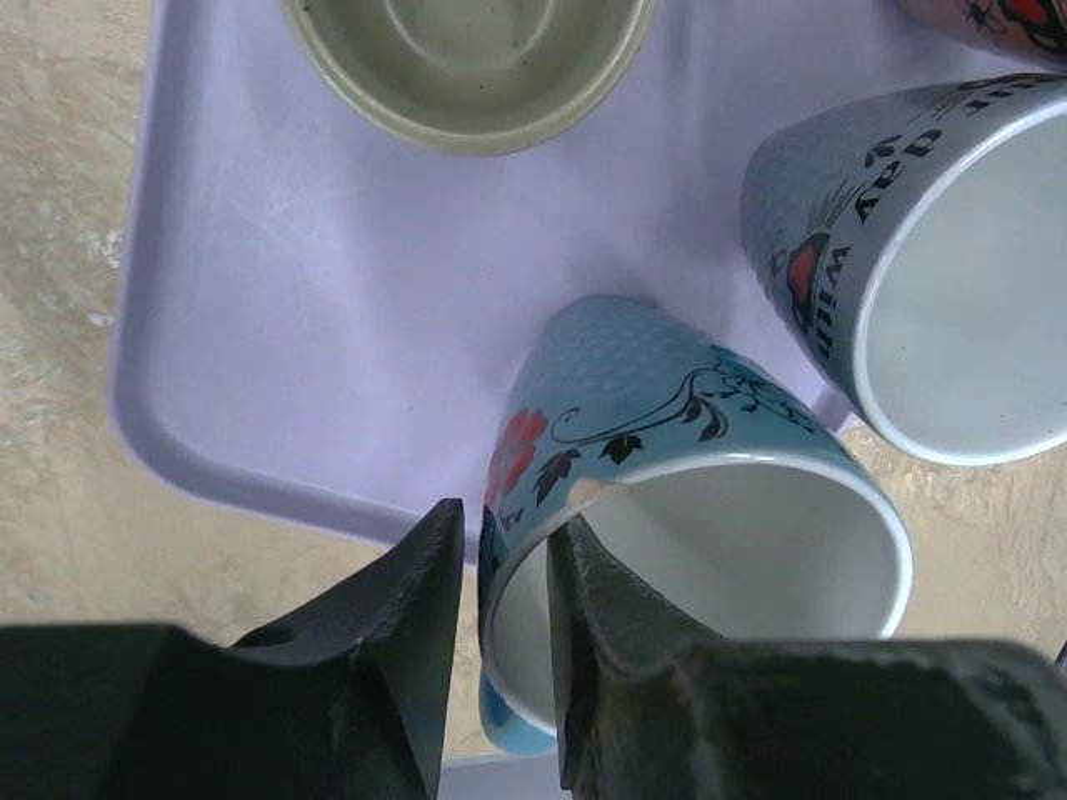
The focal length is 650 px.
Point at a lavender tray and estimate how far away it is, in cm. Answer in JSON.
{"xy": [339, 290], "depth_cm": 18.9}
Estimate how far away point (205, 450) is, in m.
0.211
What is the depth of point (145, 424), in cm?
20.1
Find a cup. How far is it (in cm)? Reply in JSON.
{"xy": [712, 484], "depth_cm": 17.7}
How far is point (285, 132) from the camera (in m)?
0.166
